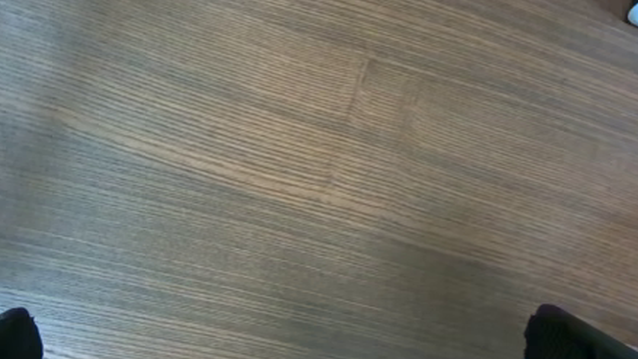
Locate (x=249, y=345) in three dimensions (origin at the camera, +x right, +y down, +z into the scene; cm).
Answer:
(-4.3, 10.2, 28.9)

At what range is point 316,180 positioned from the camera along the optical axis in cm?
29.3

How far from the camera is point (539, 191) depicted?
324mm

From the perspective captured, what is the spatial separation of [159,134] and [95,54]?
59 mm

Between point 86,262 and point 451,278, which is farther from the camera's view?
point 451,278

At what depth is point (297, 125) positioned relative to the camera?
0.29m

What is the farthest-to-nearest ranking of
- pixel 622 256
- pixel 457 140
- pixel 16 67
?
pixel 622 256, pixel 457 140, pixel 16 67

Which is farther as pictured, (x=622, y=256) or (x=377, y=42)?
(x=622, y=256)

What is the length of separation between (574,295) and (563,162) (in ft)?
0.30

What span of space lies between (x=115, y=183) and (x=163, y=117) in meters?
0.05

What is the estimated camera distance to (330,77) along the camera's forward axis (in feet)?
0.96

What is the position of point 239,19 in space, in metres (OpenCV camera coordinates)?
(-0.048, -0.096, 0.279)

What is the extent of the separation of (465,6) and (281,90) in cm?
13.3

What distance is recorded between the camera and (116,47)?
0.27 m

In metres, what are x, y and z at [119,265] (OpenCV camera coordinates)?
(-0.118, 0.051, 0.271)

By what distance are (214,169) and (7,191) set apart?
0.387 ft

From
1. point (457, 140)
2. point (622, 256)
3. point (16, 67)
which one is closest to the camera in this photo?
point (16, 67)

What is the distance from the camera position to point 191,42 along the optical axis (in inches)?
10.77

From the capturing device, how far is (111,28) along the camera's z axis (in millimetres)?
264

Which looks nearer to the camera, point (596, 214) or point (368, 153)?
point (368, 153)

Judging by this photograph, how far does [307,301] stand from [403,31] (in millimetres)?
180

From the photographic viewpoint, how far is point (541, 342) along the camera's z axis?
96 mm

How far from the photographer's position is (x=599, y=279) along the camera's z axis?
33.6 centimetres
